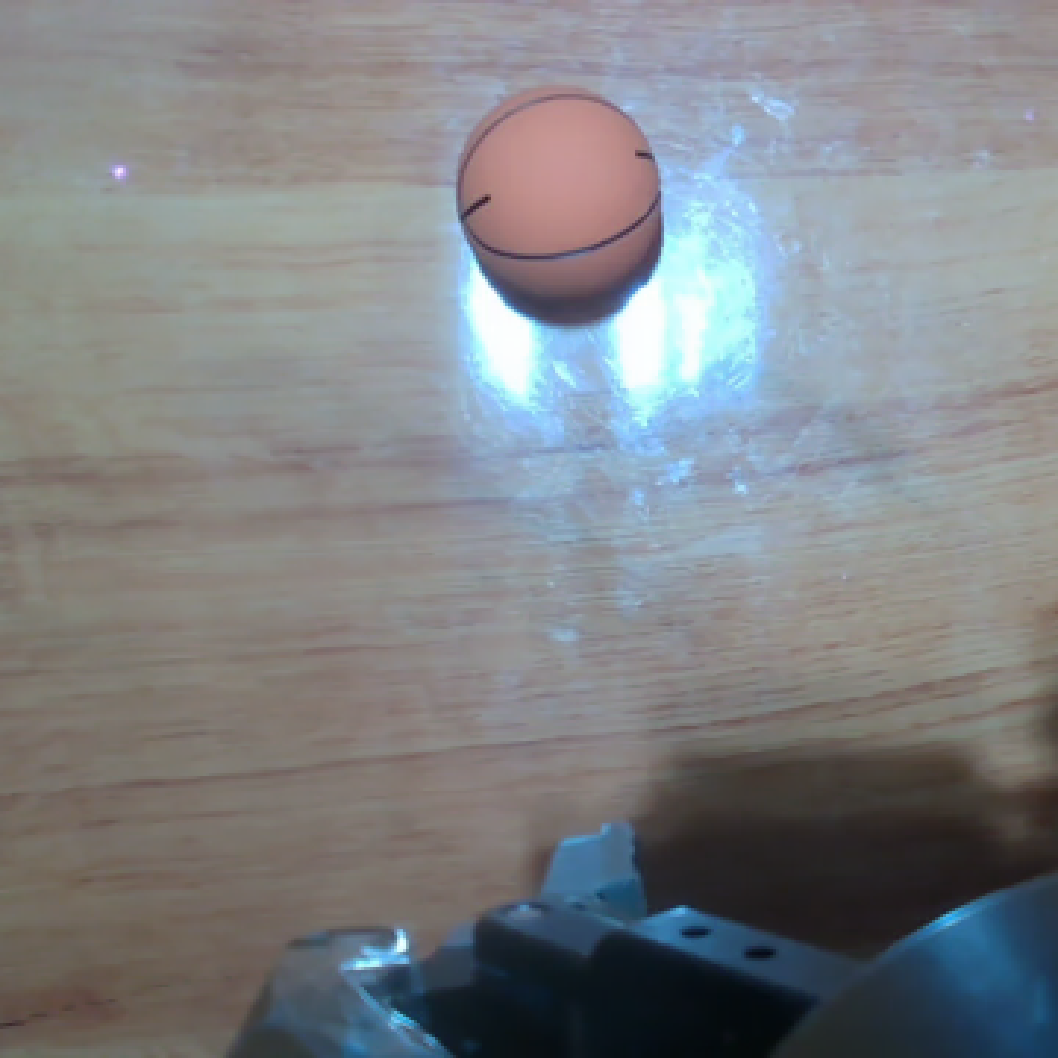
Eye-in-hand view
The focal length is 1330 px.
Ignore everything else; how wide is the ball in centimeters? Around 5.7 cm
